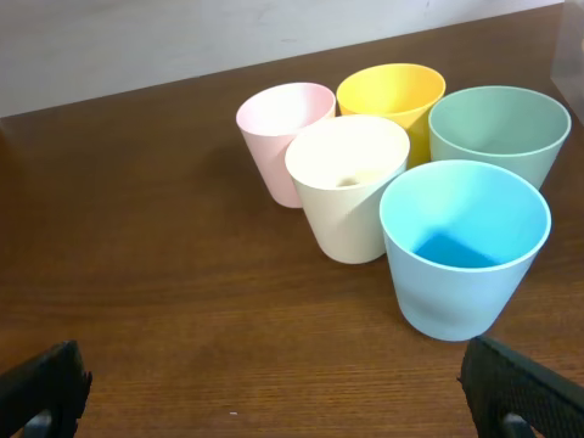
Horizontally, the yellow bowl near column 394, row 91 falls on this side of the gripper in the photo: right
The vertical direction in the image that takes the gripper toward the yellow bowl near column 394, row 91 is up.
